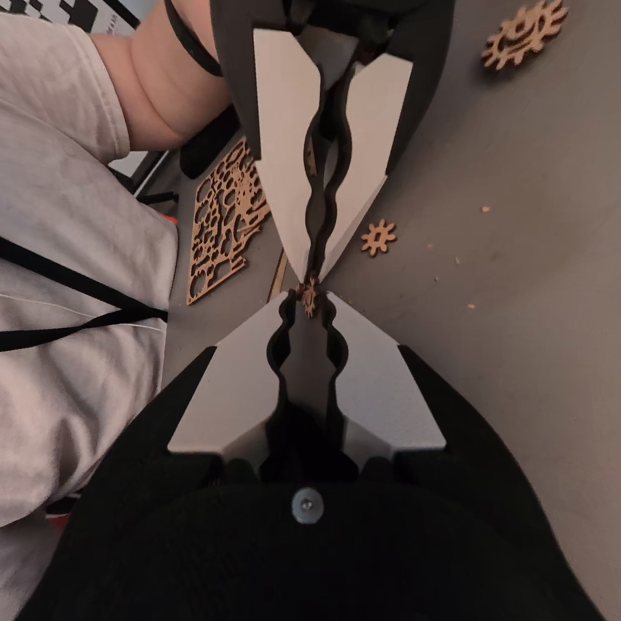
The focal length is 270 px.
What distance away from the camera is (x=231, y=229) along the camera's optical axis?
258mm

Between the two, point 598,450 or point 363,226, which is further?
point 363,226

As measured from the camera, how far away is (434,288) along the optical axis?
12.8cm

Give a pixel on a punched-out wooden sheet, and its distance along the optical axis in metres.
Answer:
[226,222], 0.278 metres

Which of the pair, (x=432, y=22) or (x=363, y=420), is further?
(x=432, y=22)

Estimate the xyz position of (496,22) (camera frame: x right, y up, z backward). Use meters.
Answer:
(0.095, 0.147, -0.141)

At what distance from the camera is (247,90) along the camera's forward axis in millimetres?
106

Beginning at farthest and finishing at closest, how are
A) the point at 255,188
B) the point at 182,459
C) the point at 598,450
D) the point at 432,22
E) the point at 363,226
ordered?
1. the point at 255,188
2. the point at 363,226
3. the point at 432,22
4. the point at 598,450
5. the point at 182,459

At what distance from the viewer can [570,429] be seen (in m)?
0.088

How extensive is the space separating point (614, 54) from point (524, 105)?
0.028 metres

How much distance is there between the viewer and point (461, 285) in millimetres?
121

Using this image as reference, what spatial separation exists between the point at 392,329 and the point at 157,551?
0.118 metres

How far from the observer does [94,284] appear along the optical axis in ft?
0.859

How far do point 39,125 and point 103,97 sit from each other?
0.064 metres

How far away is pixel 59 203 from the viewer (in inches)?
9.97

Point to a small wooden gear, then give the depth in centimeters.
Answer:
(310, 301), 16.1 centimeters

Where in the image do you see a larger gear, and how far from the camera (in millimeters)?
(524,33), 118 millimeters

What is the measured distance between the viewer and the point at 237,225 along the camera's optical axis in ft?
0.859

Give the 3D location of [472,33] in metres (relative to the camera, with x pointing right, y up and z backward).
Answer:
(0.087, 0.149, -0.149)

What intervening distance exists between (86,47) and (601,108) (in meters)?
0.400
